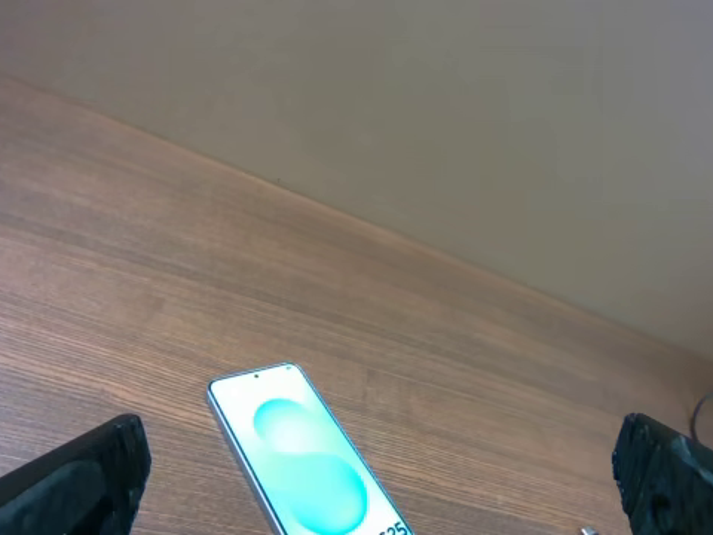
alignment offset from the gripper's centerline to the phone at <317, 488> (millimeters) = left: 38; down: 159
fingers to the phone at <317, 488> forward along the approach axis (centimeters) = 11.9
